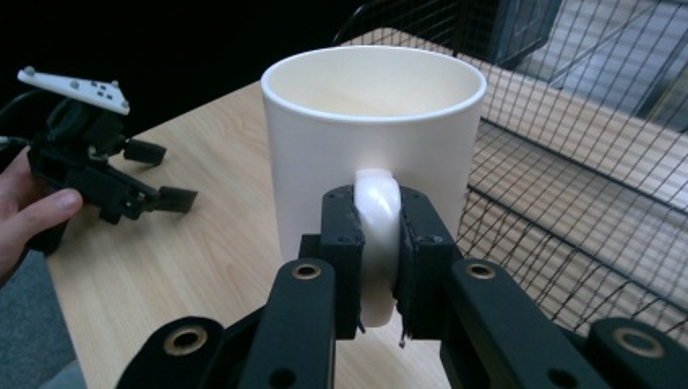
1. For this image, determine the depth of the spot at x=176, y=222. Report lengths in cm.
Roughly 35.6 centimeters.
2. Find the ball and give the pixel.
Ball not visible.
